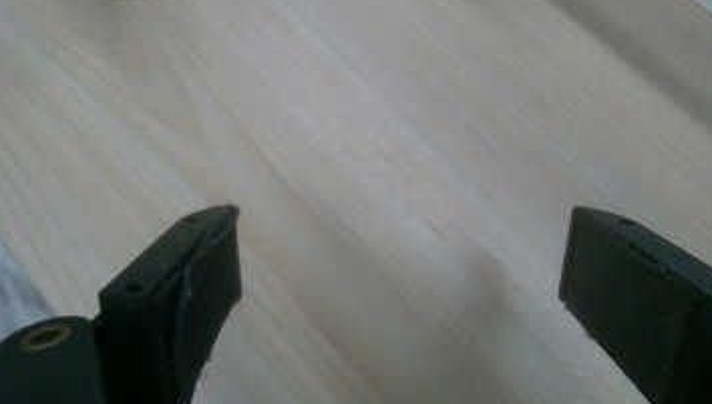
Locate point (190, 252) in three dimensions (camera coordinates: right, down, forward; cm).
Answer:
(-2.8, 0.8, 7.4)

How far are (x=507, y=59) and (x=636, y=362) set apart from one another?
0.101m

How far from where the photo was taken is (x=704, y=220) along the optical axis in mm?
130

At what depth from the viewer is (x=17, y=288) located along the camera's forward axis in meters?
0.195

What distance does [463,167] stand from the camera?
13.3 cm

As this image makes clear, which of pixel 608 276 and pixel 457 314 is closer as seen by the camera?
pixel 608 276

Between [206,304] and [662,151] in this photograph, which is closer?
[206,304]

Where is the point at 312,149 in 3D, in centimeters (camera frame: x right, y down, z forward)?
(-1.3, -1.6, 13.5)

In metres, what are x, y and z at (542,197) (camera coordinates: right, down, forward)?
(0.056, -0.001, 0.131)

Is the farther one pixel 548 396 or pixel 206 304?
pixel 548 396

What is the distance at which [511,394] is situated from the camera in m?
0.119

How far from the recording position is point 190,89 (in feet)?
0.458

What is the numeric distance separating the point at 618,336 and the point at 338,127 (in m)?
0.092

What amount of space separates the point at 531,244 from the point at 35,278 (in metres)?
0.145

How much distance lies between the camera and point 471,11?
0.146 m

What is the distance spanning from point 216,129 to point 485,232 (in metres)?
0.088

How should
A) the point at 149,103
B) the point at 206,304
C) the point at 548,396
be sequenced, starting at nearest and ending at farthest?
1. the point at 206,304
2. the point at 548,396
3. the point at 149,103

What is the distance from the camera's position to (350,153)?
134 mm

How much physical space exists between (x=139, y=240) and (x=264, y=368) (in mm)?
52

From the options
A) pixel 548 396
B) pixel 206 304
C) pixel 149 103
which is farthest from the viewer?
pixel 149 103

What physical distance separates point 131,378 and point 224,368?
0.060 meters

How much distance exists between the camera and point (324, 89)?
5.49 inches

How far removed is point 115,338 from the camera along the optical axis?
6.2 centimetres
